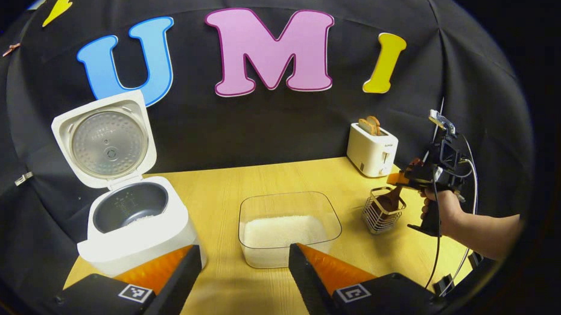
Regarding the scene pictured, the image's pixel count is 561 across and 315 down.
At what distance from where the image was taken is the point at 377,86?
1.954 ft

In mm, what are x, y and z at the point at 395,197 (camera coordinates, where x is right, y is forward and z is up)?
(276, 391, -102)

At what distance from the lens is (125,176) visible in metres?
0.386

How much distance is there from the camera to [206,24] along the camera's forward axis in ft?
1.195

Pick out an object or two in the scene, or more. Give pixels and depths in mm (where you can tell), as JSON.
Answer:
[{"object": "cooker", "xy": [134, 211], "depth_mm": 400}, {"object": "holder", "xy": [379, 212], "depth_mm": 401}, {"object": "table", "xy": [234, 313]}, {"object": "rice tub", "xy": [289, 228], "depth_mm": 446}]

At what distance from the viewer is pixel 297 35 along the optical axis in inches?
17.10

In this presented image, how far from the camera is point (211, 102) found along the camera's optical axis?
520 millimetres

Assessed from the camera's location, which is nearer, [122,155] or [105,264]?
[105,264]

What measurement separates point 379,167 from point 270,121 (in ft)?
1.359

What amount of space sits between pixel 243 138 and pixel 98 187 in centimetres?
48.7

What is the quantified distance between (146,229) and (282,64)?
542 millimetres

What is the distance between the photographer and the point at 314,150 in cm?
73.5

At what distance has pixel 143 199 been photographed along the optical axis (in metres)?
0.411

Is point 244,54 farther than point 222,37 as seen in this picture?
Yes

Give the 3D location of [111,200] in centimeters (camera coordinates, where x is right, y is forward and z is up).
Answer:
(-42.0, 33.8, -12.5)

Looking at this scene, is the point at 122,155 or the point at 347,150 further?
the point at 347,150

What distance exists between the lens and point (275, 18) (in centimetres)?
39.2

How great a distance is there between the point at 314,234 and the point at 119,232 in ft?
1.347
